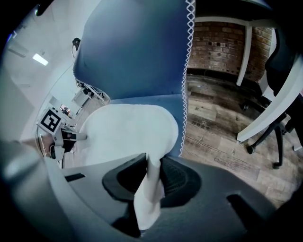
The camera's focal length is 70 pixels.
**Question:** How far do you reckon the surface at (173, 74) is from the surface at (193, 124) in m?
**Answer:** about 0.524 m

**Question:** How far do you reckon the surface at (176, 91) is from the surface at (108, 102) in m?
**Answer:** about 1.770 m

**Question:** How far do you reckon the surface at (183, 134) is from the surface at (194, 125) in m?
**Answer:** about 0.492 m

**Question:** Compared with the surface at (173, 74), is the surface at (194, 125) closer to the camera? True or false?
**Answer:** false

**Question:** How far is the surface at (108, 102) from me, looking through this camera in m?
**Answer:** about 1.536 m

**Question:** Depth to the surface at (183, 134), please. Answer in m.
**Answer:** about 0.144 m

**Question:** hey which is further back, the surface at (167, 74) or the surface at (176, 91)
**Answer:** the surface at (176, 91)

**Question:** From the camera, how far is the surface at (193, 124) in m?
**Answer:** about 0.551 m

